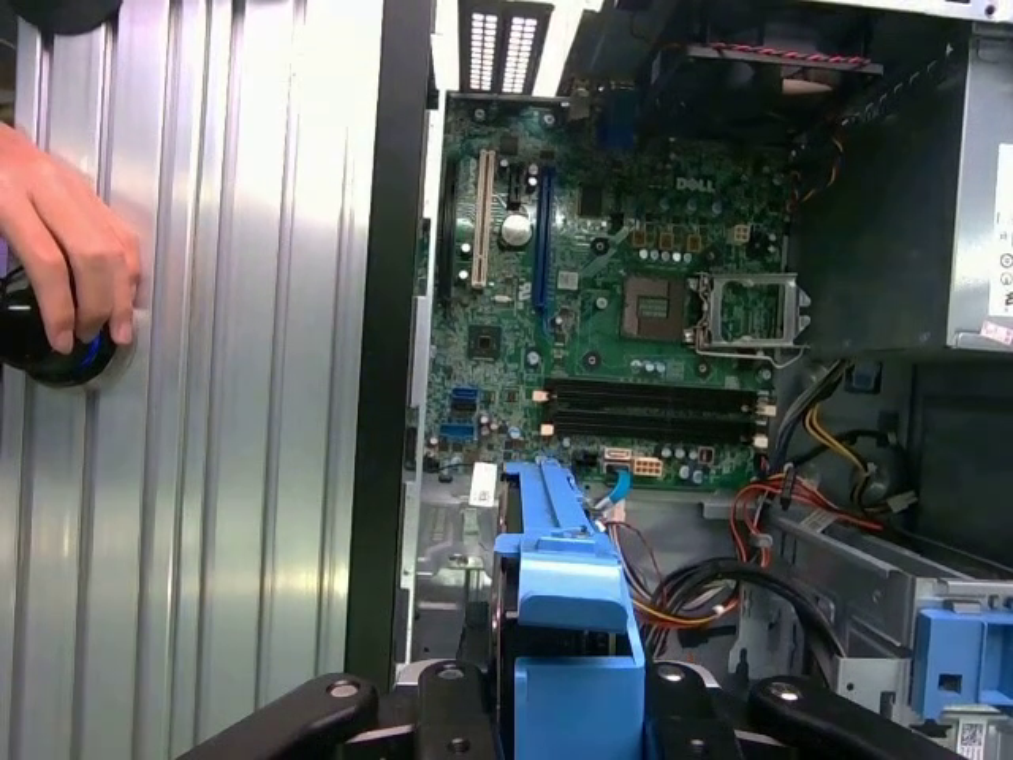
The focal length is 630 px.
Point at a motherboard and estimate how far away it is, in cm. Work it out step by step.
Location: (610, 312)
Opposite edges: (593, 479), (620, 148)
Apparent span = sqrt((620 - 593)**2 + (479 - 148)**2) = 332 px
Actual span ~ 22.0 cm
Distance = focal length * actual span / apparent span = 630 * 22.0 / 332 = 41.7 cm
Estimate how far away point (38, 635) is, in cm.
40.6
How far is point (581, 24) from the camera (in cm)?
31.6
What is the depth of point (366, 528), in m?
0.251
